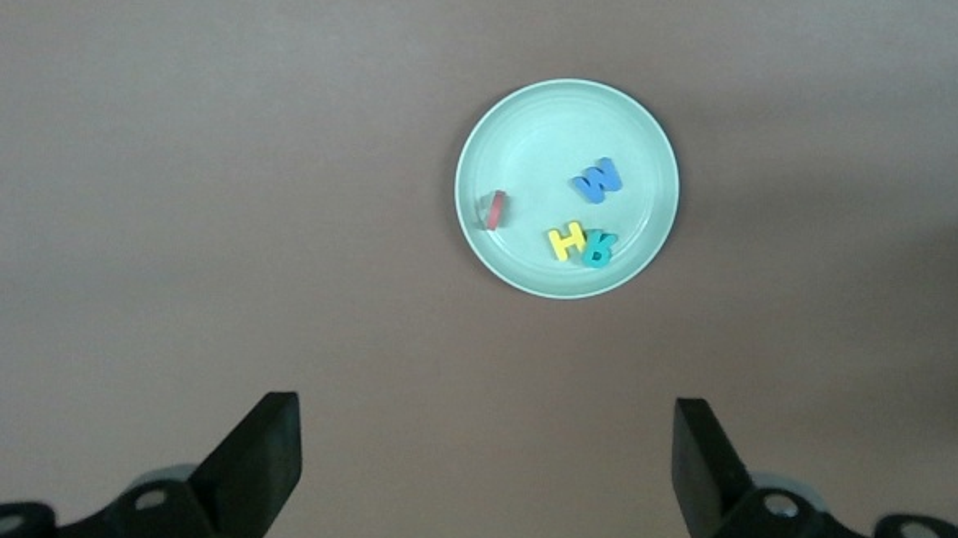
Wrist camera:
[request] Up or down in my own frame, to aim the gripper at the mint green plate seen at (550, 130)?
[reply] Up
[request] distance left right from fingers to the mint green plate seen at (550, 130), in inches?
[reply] Right: 1.2 inches
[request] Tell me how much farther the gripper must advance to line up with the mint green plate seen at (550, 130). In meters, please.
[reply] 0.423 meters
